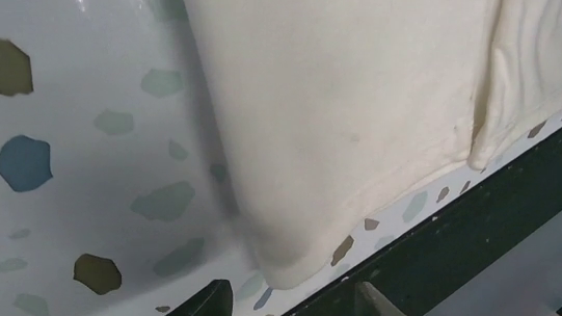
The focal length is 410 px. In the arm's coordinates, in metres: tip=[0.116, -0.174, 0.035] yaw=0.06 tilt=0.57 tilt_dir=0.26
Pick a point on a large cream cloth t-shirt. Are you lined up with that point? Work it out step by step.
Large cream cloth t-shirt: at (343, 71)
Spot straight below the gripper: (257, 240)
Error right in the picture: about 0.039 m
Error up in the picture: about 0.063 m
Picture right, in the arm's axes = (cos(yaw), sin(yaw)) = (cos(0.06), sin(0.06)) = (0.998, 0.060)
Picture up, in the arm's axes = (-sin(yaw), cos(yaw)) = (-0.060, 0.998)
Move = error right * picture right + error up * picture up = 0.039 * (0.998, 0.060) + 0.063 * (-0.060, 0.998) = (0.035, 0.065) m
New position = tip + move = (0.116, -0.174) + (0.035, 0.065) = (0.151, -0.109) m
Distance to move = sqrt(0.035^2 + 0.065^2) = 0.074 m
Lined up (within 0.02 m)? 0.074 >= 0.02, so no
